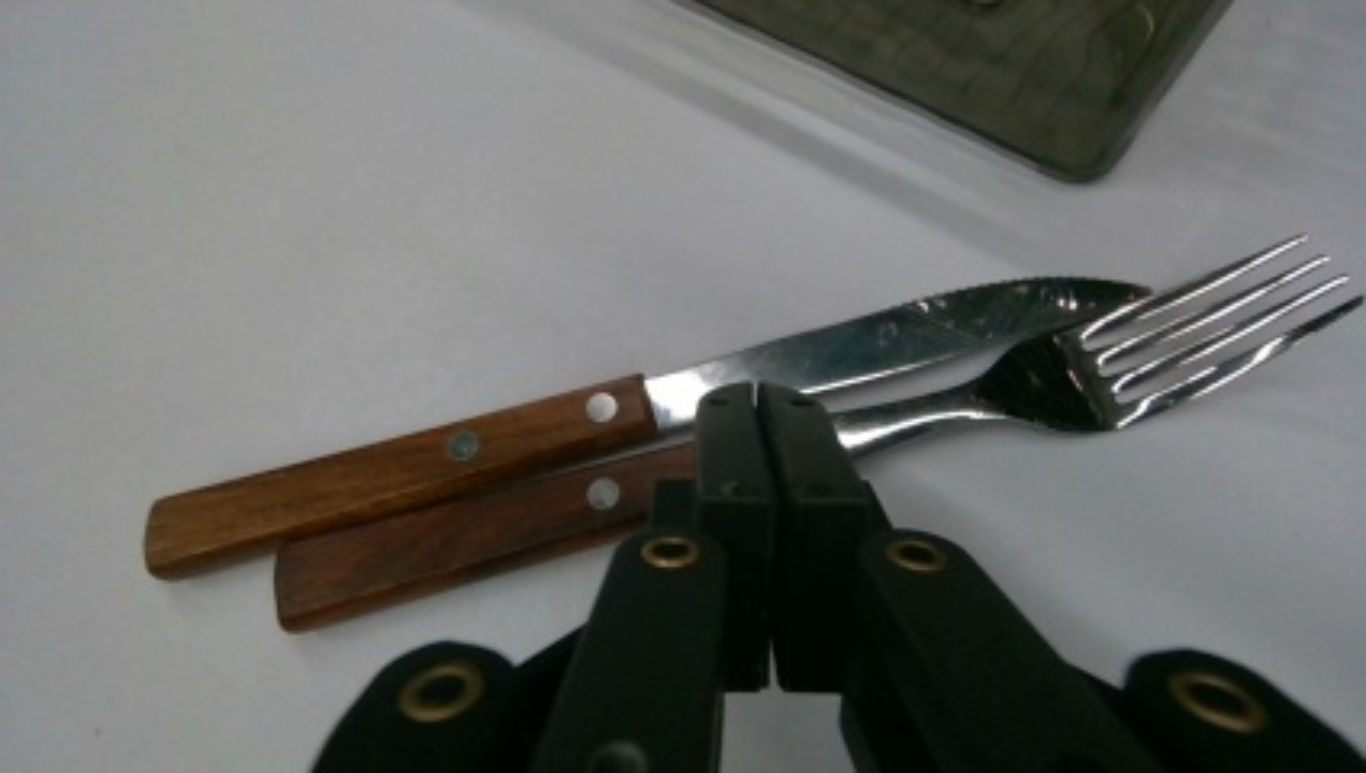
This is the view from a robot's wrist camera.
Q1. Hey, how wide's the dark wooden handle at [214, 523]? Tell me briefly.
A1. Just about 1.3 cm.

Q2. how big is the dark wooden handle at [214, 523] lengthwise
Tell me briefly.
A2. around 9.7 cm

